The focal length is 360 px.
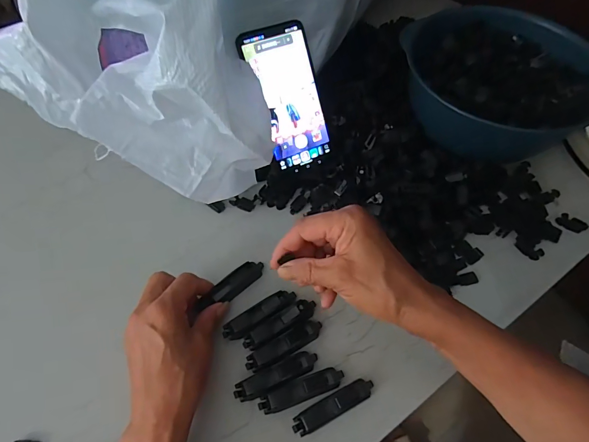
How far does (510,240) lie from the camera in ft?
1.283

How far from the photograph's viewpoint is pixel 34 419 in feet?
1.020

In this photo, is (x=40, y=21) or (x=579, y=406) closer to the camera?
(x=579, y=406)

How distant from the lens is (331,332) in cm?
34.2

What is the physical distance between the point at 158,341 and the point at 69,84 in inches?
9.64

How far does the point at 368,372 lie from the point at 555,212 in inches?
11.06

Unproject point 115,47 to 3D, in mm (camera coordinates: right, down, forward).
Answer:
(-168, -163, 338)

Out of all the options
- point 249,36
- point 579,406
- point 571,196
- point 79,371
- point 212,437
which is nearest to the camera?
point 579,406

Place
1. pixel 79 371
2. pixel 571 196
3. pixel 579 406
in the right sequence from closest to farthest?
pixel 579 406
pixel 79 371
pixel 571 196

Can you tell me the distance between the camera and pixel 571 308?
89.0cm

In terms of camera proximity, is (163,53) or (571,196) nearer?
(163,53)

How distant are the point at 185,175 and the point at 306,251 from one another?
12.1 centimetres

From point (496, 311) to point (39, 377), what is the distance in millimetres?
431

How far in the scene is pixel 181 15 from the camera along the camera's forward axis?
254 mm

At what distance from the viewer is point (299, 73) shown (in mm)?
399

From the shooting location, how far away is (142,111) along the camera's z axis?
0.992 ft

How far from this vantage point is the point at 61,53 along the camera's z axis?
32.2 centimetres

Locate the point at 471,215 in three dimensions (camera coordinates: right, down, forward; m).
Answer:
(0.195, -0.006, 0.395)

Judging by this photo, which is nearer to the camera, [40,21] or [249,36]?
[40,21]

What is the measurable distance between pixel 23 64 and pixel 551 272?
1.772 feet

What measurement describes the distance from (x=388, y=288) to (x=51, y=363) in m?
0.317

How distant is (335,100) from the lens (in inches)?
17.94

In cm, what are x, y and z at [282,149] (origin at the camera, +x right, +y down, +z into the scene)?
(-1.3, -8.3, 41.3)
